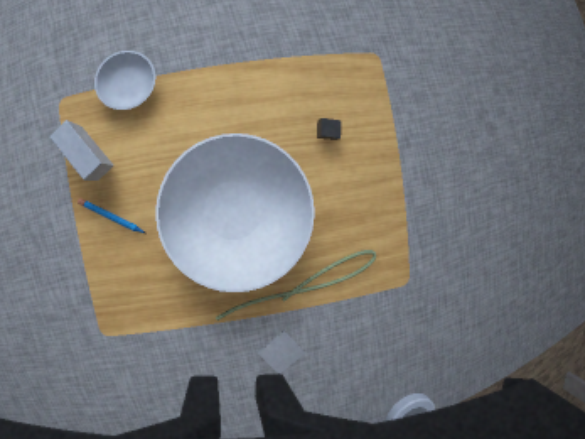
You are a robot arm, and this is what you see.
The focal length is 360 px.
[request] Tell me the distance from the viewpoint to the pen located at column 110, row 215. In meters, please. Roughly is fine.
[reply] 0.40m.
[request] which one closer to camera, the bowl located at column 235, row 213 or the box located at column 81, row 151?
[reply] The box.
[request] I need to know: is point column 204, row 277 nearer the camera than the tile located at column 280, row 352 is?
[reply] Yes.
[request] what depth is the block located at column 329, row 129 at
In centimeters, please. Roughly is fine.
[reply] 44cm.
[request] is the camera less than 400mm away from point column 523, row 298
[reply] No.
